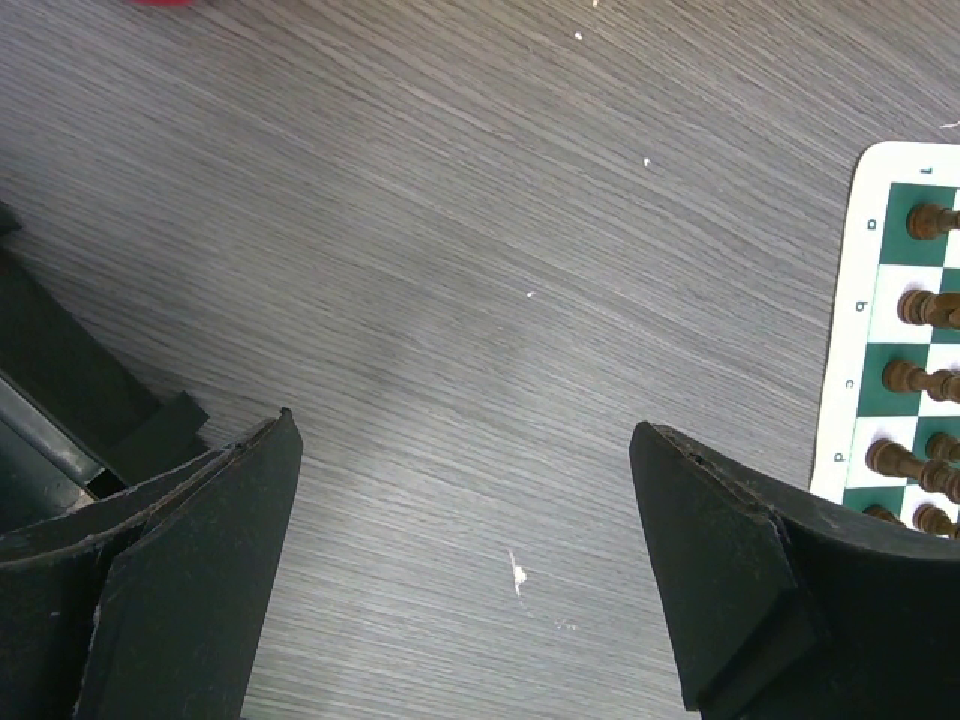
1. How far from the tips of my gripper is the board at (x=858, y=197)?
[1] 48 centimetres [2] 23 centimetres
[2] 23 centimetres
